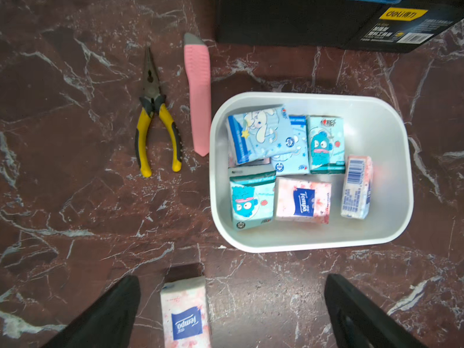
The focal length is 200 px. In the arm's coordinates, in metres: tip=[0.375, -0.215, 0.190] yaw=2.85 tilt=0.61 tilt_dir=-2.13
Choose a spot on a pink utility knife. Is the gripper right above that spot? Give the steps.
Pink utility knife: at (198, 96)
Spot straight below the gripper: (208, 226)
Error right in the picture ~ -0.017 m
Error up in the picture ~ 0.164 m
Picture right, in the arm's axes = (cos(yaw), sin(yaw)) = (cos(2.85), sin(2.85)) = (-0.958, 0.287)
Picture up, in the arm's axes = (-sin(yaw), cos(yaw)) = (-0.287, -0.958)
Move = error right * picture right + error up * picture up = -0.017 * (-0.958, 0.287) + 0.164 * (-0.287, -0.958) = (-0.031, -0.162) m
Target = tip + move = (0.375, -0.215) + (-0.031, -0.162) = (0.344, -0.377) m
Length of the move = sqrt((-0.031)**2 + (-0.162)**2) = 0.165 m
Lined up (within 0.02 m)? 0.165 >= 0.02, so no
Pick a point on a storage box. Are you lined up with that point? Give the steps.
Storage box: at (390, 208)
Spot straight below the gripper: (208, 226)
Error right in the picture ~ 0.230 m
Error up in the picture ~ 0.022 m
Picture right, in the arm's axes = (cos(yaw), sin(yaw)) = (cos(2.85), sin(2.85)) = (-0.958, 0.287)
Picture up, in the arm's axes = (-sin(yaw), cos(yaw)) = (-0.287, -0.958)
Move = error right * picture right + error up * picture up = 0.230 * (-0.958, 0.287) + 0.022 * (-0.287, -0.958) = (-0.227, 0.045) m
Target = tip + move = (0.375, -0.215) + (-0.227, 0.045) = (0.148, -0.170) m
Length of the move = sqrt((-0.227)**2 + 0.045**2) = 0.231 m
Lined up (within 0.02 m)? 0.231 >= 0.02, so no
